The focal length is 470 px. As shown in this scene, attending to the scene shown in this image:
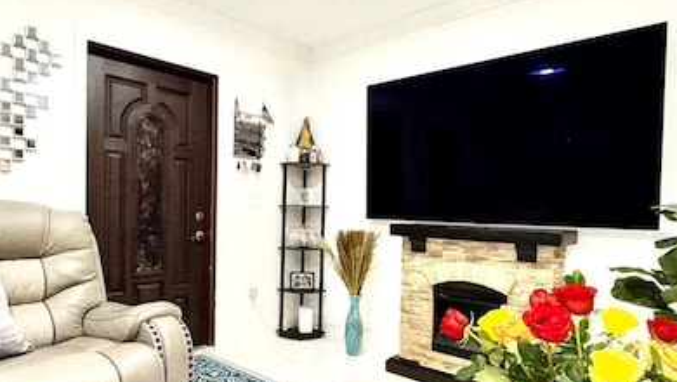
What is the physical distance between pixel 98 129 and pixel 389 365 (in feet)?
7.63

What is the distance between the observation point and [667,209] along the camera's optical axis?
6.74 ft

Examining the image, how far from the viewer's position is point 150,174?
2994 millimetres

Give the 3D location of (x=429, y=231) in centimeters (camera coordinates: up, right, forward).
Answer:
(-26, 56, 295)

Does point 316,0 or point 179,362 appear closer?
point 179,362

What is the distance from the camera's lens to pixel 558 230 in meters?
2.67

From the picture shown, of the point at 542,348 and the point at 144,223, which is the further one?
the point at 144,223

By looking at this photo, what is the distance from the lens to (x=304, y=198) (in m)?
3.87

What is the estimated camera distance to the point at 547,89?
105 inches

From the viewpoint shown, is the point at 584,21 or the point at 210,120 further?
the point at 210,120

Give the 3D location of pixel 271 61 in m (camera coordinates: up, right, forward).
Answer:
(1.02, -0.54, 3.74)

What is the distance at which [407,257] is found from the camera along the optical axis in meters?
3.12

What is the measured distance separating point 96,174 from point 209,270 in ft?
3.39

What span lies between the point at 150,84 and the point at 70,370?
2.02m

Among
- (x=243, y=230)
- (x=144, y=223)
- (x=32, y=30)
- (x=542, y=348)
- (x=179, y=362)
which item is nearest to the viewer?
(x=542, y=348)

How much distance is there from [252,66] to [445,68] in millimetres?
1424

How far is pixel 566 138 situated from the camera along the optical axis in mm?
2611

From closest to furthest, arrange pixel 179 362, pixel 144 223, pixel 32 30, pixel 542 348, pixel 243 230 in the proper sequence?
pixel 542 348 → pixel 179 362 → pixel 32 30 → pixel 144 223 → pixel 243 230

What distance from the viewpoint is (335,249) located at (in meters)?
3.70

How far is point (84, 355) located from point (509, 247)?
2.20m

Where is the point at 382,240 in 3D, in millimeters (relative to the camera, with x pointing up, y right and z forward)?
(-375, 316, 3481)

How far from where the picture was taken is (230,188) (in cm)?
340

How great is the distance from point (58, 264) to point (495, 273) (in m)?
2.29
